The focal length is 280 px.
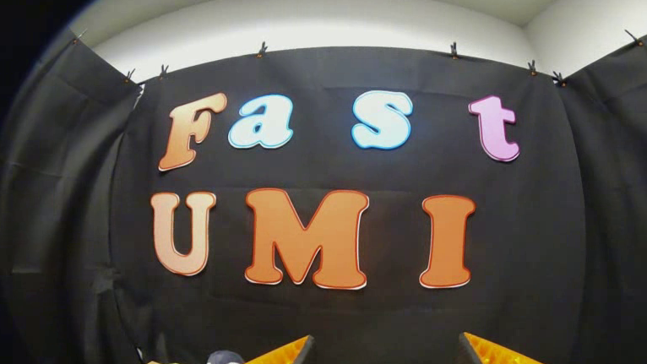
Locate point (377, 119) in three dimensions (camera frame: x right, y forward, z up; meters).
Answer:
(0.162, 0.860, 0.233)

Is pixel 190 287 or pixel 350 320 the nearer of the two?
pixel 350 320

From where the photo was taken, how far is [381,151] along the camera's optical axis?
822 mm

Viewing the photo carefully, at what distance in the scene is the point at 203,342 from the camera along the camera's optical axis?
0.75m

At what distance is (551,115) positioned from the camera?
2.600 feet

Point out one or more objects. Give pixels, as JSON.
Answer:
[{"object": "booth wall", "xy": [639, 248]}]

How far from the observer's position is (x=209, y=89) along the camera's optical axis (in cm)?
103.9

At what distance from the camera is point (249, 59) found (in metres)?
1.06

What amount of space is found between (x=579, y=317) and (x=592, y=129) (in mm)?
844

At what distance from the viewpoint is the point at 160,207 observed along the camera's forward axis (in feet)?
3.00

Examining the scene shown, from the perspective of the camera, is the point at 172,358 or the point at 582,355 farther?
the point at 172,358

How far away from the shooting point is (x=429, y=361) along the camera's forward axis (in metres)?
0.59

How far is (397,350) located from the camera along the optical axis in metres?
0.63

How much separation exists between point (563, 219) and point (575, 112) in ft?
1.82

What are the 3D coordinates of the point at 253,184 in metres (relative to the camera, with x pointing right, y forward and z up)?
(-0.220, 0.857, -0.003)

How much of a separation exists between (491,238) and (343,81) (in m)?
0.78

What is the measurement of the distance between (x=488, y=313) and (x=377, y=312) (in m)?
0.34

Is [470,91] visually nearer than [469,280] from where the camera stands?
No
